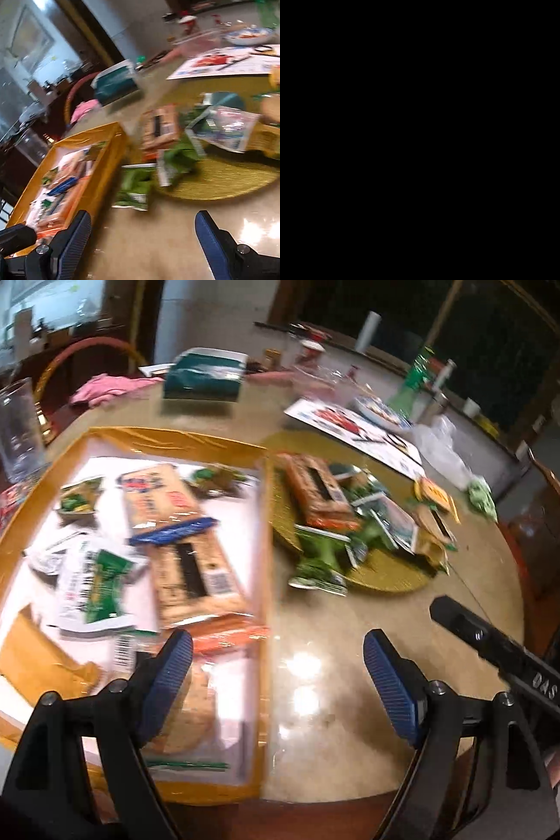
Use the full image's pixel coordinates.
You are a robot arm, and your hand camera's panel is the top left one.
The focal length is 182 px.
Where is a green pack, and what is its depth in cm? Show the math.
Location: (135, 188)
Opposite edges: (129, 207), (138, 164)
Size in the image = √((138 − 129)² + (207 − 164)²) = 44 px
True size ≈ 5.5 cm
Depth = focal length × true size / size in the image = 182 × 5.5 / 44 = 22.8 cm
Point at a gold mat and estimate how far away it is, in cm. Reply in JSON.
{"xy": [227, 181], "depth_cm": 19.1}
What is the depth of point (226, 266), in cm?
6.5
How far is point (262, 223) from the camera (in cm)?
15.4
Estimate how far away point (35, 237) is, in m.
0.129
